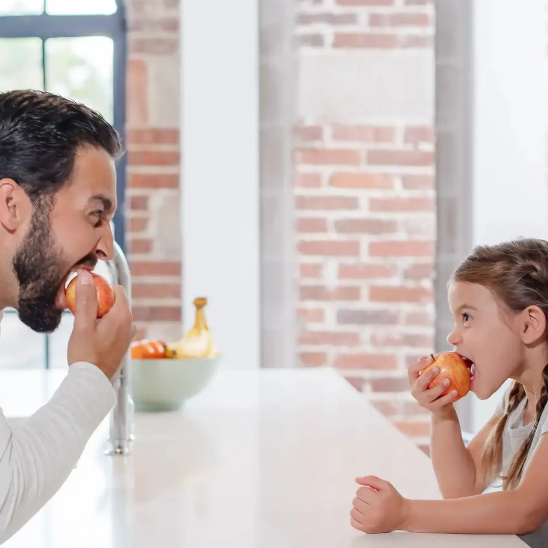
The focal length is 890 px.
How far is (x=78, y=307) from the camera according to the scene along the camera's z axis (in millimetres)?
1052

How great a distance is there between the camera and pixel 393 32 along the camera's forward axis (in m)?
3.23

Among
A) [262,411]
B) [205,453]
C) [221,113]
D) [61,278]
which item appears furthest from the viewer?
[221,113]

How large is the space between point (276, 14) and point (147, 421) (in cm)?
201

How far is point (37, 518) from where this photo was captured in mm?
1024

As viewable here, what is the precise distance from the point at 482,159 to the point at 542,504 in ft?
7.34

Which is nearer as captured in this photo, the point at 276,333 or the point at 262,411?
the point at 262,411

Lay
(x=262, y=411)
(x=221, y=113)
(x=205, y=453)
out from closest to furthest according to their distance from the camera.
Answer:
(x=205, y=453) < (x=262, y=411) < (x=221, y=113)

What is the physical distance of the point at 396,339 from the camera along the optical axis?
3.26 m

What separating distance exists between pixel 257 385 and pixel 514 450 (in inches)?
30.8

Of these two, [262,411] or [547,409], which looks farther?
[262,411]

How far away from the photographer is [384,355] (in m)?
3.26

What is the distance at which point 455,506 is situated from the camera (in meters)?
0.97

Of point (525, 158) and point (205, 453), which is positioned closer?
point (205, 453)

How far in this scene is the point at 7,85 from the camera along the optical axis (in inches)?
147

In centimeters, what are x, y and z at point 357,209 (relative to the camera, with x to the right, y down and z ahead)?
(30, -23, 322)

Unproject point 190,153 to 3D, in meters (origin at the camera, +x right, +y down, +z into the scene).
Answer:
(-0.29, -0.42, 3.11)

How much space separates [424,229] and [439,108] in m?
0.46

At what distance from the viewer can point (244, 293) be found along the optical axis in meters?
3.14

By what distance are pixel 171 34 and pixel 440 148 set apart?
118 cm

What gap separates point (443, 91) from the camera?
3.31 metres

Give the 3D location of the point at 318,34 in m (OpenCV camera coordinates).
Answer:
(0.16, -0.85, 3.21)

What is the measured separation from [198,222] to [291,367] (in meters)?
0.62
